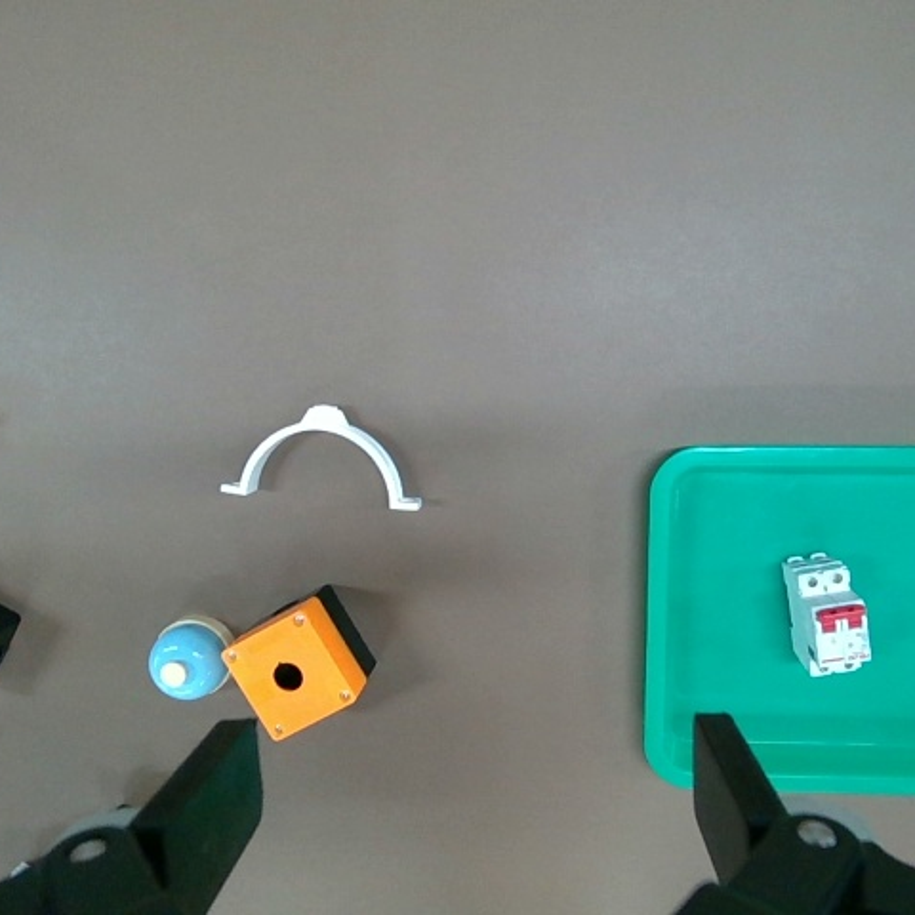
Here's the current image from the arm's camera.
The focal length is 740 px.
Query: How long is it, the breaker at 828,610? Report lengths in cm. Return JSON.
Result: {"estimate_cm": 8.6}
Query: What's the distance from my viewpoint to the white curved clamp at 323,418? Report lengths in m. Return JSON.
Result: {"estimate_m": 0.551}
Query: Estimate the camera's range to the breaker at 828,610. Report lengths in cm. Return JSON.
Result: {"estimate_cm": 49.1}
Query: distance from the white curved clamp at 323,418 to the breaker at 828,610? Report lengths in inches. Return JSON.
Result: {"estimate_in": 15.0}
